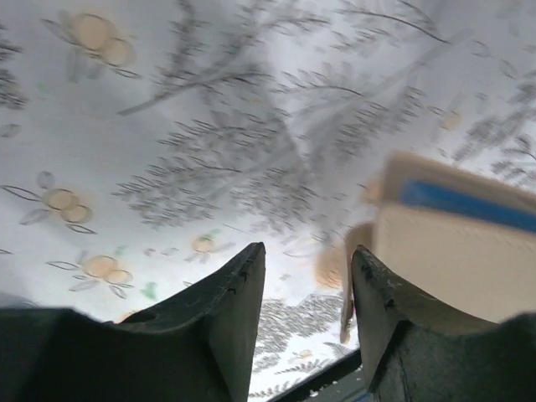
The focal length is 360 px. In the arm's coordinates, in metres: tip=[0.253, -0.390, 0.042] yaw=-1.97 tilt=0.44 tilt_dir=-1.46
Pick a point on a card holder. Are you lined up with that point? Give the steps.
Card holder: pixel (499, 251)
Going straight down, the gripper lands at: (283, 209)
Error right in the picture ≈ 0.044 m
Error up in the picture ≈ 0.029 m (measured parallel to the ground, though from here the point appears below the landing spot)
Picture right, in the arm's axes = (cos(yaw), sin(yaw)) = (cos(-1.97), sin(-1.97)) = (-0.389, -0.921)
Picture up, in the arm's axes = (-sin(yaw), cos(yaw)) = (0.921, -0.389)
Move = error right × picture right + error up × picture up = 0.044 × (-0.389, -0.921) + 0.029 × (0.921, -0.389) = (0.010, -0.052) m
New position = tip + move = (0.253, -0.390) + (0.010, -0.052) = (0.263, -0.442) m
Length of the move = √(0.010² + (-0.052)²) = 0.053 m
Lined up (within 0.02 m)? 0.053 ≥ 0.02, so no
